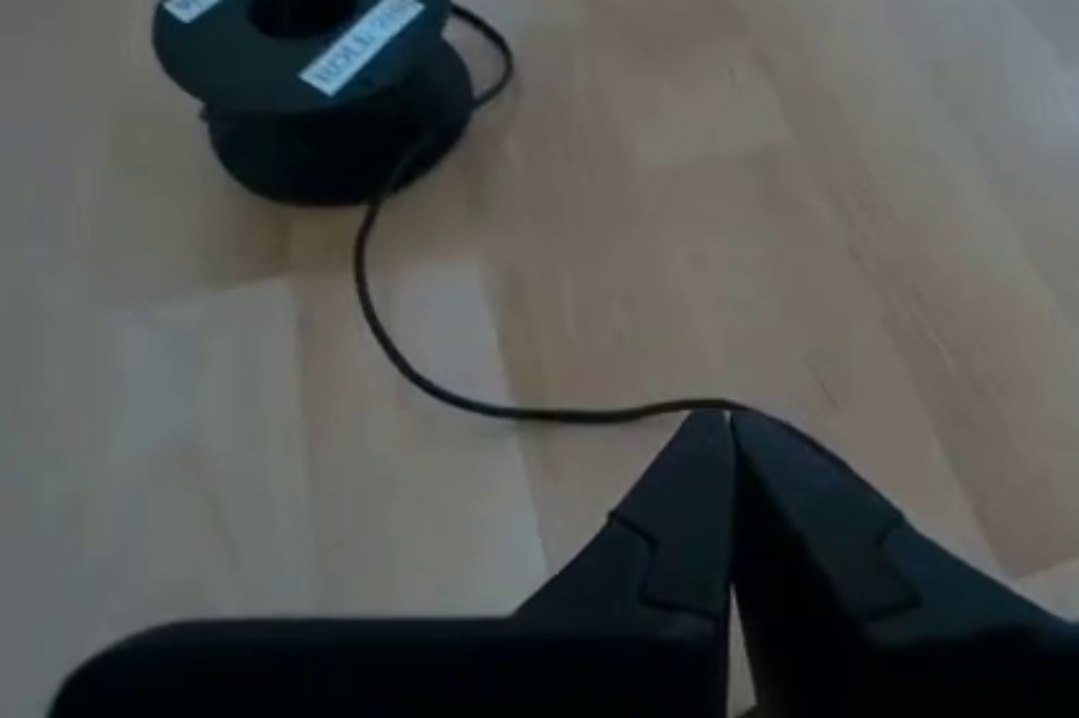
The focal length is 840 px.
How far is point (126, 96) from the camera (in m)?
0.218
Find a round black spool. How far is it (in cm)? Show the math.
Pixel: (313, 144)
Edges: (184, 88), (442, 34)
Size in the image = sqrt((442 - 184)**2 + (88 - 34)**2) = 264 px
Actual size ~ 5.5 cm
Distance = focal length * actual size / size in the image = 840 * 5.5 / 264 = 17.5 cm
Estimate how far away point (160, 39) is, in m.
0.181
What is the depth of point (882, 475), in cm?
17.5
